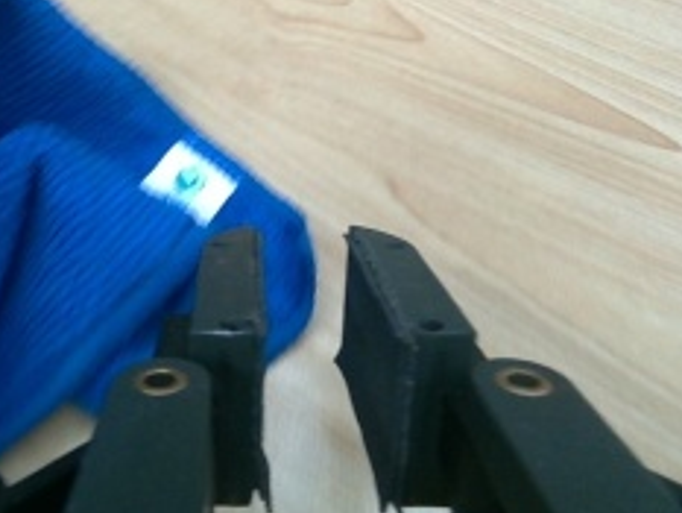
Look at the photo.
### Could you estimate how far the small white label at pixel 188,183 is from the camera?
Depth: 14.4 centimeters.

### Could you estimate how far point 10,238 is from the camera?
Depth: 12.5 centimeters.

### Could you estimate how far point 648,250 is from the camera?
Depth: 15.7 centimeters.

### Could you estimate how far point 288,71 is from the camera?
Depth: 17.5 centimeters.

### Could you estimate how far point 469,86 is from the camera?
Depth: 17.8 centimeters.

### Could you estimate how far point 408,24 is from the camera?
Depth: 18.8 centimeters.

